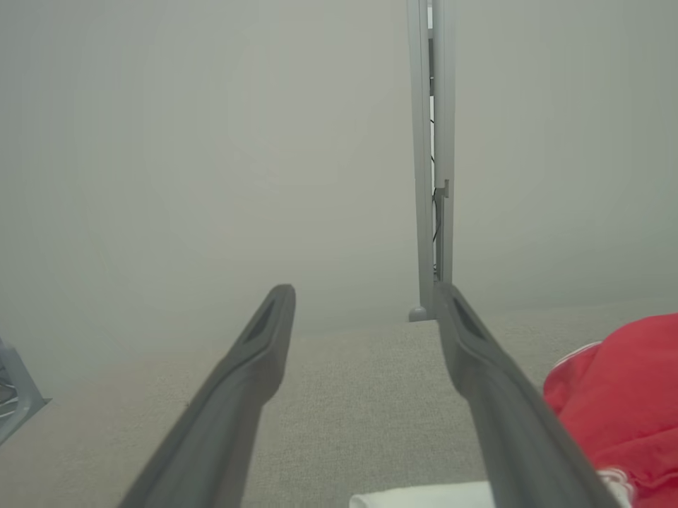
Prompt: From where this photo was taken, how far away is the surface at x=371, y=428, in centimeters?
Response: approx. 27.7 cm

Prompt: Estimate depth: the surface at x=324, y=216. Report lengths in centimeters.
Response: approx. 68.1 cm

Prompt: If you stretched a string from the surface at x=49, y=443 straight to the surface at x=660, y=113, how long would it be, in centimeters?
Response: approx. 100.4 cm

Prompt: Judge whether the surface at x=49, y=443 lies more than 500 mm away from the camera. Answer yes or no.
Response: no

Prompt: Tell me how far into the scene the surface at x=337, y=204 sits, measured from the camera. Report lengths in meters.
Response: approx. 0.671 m

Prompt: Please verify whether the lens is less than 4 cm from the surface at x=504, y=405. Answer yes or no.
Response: no

